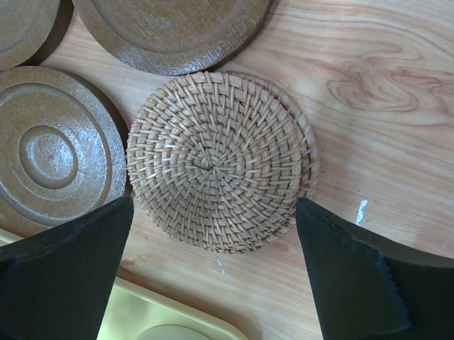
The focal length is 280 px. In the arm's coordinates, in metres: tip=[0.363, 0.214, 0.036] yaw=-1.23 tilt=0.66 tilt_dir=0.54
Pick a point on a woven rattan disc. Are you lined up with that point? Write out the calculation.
Woven rattan disc: at (223, 162)
Going straight down, the gripper lands at: (216, 198)
Error right in the picture ≈ 0.005 m
Error up in the picture ≈ 0.022 m
Picture right, in the arm's axes = (cos(yaw), sin(yaw)) = (cos(-1.23), sin(-1.23)) = (0.334, -0.942)
Picture up, in the arm's axes = (-sin(yaw), cos(yaw)) = (0.942, 0.334)
Move = error right × picture right + error up × picture up = 0.005 × (0.334, -0.942) + 0.022 × (0.942, 0.334) = (0.022, 0.003) m
Goal = tip + move = (0.363, 0.214) + (0.022, 0.003) = (0.385, 0.217) m
Length of the move = √(0.022² + 0.003²) = 0.022 m
Lined up (within 0.02 m)? 0.022 ≥ 0.02, so no
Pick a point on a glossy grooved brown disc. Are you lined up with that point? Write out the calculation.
Glossy grooved brown disc: at (174, 37)
Going straight down, the gripper lands at: (216, 198)
Error right in the picture ≈ -0.020 m
Error up in the picture ≈ 0.087 m
Picture right, in the arm's axes = (cos(yaw), sin(yaw)) = (cos(-1.23), sin(-1.23)) = (0.334, -0.942)
Picture up, in the arm's axes = (-sin(yaw), cos(yaw)) = (0.942, 0.334)
Move = error right × picture right + error up × picture up = -0.020 × (0.334, -0.942) + 0.087 × (0.942, 0.334) = (0.075, 0.048) m
Goal = tip + move = (0.363, 0.214) + (0.075, 0.048) = (0.438, 0.262) m
Length of the move = √(0.075² + 0.048²) = 0.089 m
Lined up (within 0.02 m)? 0.089 ≥ 0.02, so no
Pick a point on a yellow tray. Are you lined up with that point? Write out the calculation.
Yellow tray: at (136, 309)
Going straight down, the gripper lands at: (216, 198)
Error right in the picture ≈ -0.061 m
Error up in the picture ≈ -0.092 m
Picture right, in the arm's axes = (cos(yaw), sin(yaw)) = (cos(-1.23), sin(-1.23)) = (0.334, -0.942)
Picture up, in the arm's axes = (-sin(yaw), cos(yaw)) = (0.942, 0.334)
Move = error right × picture right + error up × picture up = -0.061 × (0.334, -0.942) + (-0.092) × (0.942, 0.334) = (-0.107, 0.027) m
Goal = tip + move = (0.363, 0.214) + (-0.107, 0.027) = (0.256, 0.241) m
Length of the move = √((-0.107)² + 0.027²) = 0.110 m
Lined up (within 0.02 m)? 0.110 ≥ 0.02, so no
